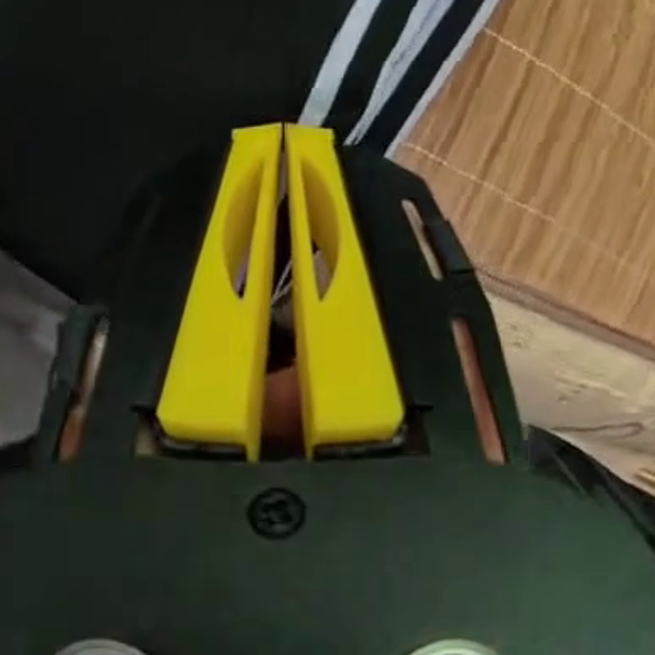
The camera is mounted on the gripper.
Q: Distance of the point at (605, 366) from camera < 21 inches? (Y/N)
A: Y
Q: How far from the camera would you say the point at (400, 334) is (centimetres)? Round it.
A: approximately 8 centimetres
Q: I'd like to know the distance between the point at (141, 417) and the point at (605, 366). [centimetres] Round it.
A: approximately 28 centimetres
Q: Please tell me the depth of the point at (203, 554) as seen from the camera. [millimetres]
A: approximately 52 millimetres
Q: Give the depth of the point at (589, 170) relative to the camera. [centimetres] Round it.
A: approximately 21 centimetres
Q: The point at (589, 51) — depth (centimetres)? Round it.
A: approximately 19 centimetres
